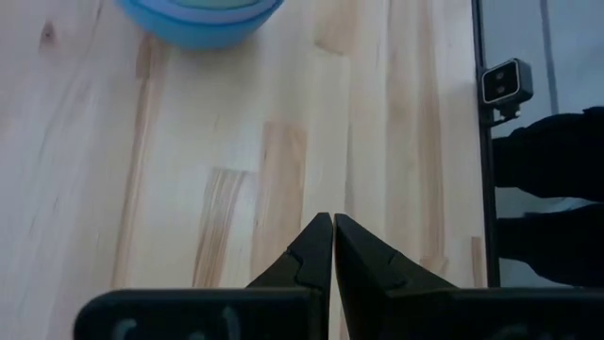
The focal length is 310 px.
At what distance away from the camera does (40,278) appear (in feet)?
0.671

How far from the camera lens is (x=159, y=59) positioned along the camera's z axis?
25.6 centimetres

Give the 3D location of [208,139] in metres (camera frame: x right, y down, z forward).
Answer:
(-0.082, -0.029, 0.259)

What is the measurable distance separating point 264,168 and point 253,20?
119 millimetres

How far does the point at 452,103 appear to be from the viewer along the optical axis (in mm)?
373

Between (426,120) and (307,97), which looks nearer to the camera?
(307,97)

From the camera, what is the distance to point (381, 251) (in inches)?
2.93

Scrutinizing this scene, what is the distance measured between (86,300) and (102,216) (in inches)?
2.30

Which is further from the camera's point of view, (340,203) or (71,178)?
(340,203)

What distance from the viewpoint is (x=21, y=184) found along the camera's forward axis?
209 mm

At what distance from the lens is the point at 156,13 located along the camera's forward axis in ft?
0.631

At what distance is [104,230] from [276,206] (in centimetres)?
13.3

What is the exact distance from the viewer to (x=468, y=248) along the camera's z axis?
0.345 meters

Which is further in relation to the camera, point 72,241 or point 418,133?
point 418,133

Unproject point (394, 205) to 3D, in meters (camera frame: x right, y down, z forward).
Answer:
(0.094, 0.034, 0.318)

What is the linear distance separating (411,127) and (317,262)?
30.7 centimetres

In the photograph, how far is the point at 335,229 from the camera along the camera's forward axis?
0.092 meters

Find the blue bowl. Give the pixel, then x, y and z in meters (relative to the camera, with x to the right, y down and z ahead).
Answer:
[204,19], at (-0.065, -0.099, 0.195)
